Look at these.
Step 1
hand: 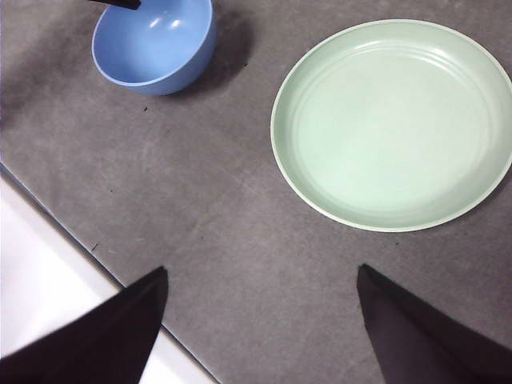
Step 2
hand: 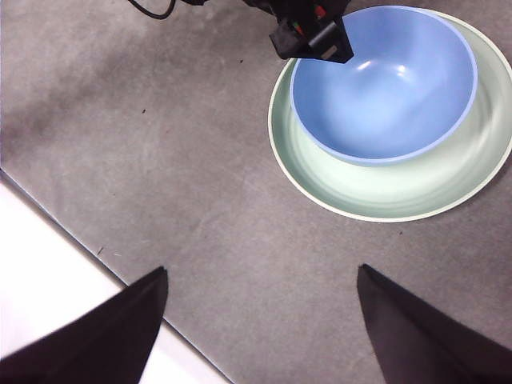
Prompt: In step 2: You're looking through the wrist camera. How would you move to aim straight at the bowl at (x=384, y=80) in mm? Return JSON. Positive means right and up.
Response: {"right_mm": 114, "up_mm": 46}

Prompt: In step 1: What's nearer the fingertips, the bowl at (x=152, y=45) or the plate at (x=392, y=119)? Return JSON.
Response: {"result": "plate"}

